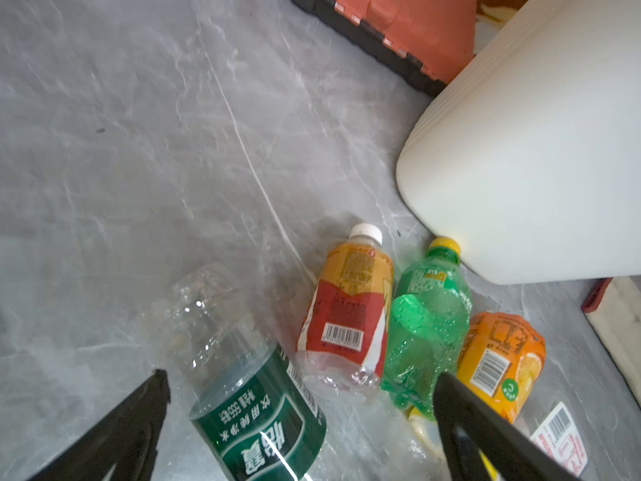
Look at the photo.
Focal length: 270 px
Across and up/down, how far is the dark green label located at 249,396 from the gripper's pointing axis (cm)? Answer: Aligning the claw with the dark green label located at 249,396 in the gripper's frame takes 2.5 centimeters left and 4.5 centimeters down.
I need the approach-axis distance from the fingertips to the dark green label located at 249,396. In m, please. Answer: 0.031 meters forward.
